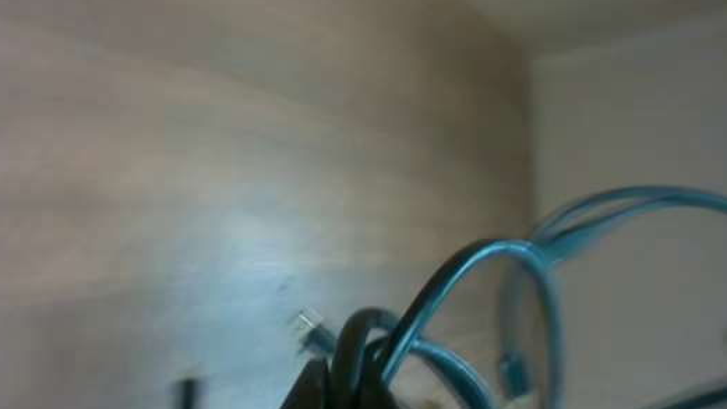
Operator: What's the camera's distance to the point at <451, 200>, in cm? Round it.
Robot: Around 62 cm
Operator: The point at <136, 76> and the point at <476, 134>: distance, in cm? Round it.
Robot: Around 51 cm
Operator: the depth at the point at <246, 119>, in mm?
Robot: Around 354 mm
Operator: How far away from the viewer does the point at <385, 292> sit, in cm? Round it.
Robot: Around 49 cm
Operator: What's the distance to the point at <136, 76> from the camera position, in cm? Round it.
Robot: Around 29 cm
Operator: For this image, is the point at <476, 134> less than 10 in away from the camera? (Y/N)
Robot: N
